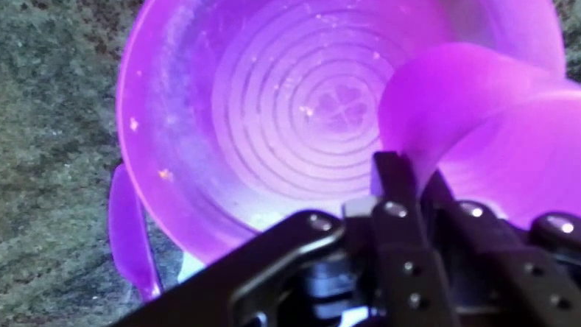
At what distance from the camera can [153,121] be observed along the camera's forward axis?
22.4 centimetres

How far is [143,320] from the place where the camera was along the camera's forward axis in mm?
92

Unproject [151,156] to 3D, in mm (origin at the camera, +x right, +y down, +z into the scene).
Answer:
(-59, -3, 229)

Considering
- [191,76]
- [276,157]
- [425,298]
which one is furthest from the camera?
[276,157]

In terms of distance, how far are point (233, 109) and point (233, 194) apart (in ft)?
0.139

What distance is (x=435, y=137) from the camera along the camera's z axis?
150mm

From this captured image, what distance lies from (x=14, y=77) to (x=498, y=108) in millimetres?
234

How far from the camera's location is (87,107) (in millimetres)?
281

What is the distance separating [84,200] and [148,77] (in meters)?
0.124

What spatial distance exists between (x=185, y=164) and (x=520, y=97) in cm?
14.7

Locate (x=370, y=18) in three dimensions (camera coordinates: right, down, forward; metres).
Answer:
(0.034, -0.061, 0.222)

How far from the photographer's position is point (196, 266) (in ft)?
1.080

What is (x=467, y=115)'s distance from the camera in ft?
0.480

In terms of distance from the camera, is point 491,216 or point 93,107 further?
point 93,107

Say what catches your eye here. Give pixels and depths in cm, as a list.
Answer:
- purple plate [283,34]: 22.2 cm
- purple spoon [129,230]: 31.6 cm
- purple cup [555,158]: 18.4 cm

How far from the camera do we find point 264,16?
0.217m

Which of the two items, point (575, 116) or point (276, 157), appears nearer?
point (575, 116)

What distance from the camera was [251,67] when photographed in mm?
227
